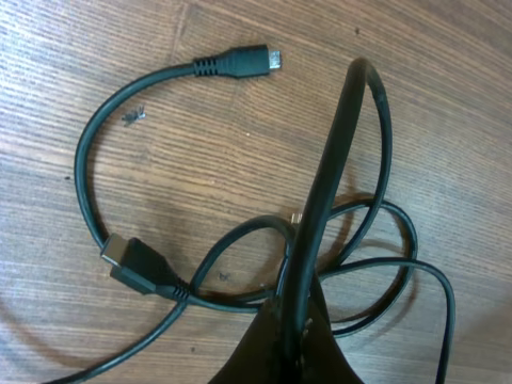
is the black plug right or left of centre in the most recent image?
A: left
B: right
A
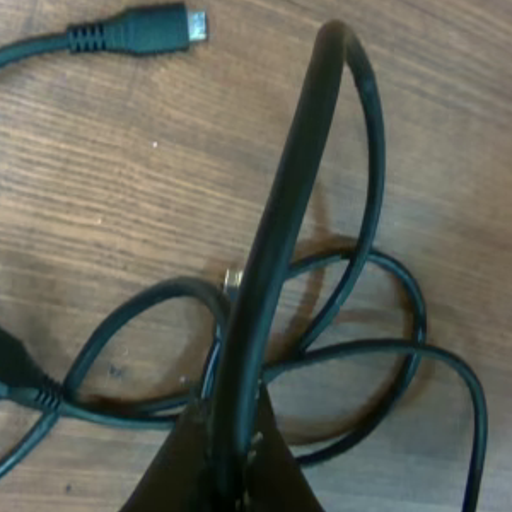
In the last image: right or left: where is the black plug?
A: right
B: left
B
